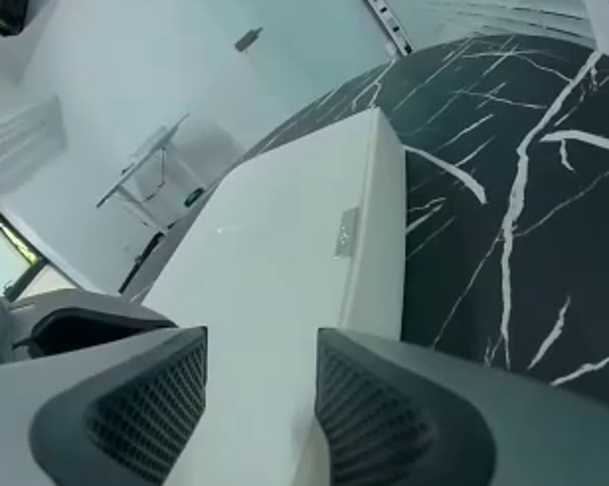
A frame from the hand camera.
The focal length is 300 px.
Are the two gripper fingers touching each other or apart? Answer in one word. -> Apart
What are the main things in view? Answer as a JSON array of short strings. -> ["gripper fingers", "white box-like object", "marble-patterned surface", "white folding-style stand", "pale floor"]
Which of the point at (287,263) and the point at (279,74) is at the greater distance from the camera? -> point at (279,74)
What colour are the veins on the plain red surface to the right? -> The surface is black, with white veins.
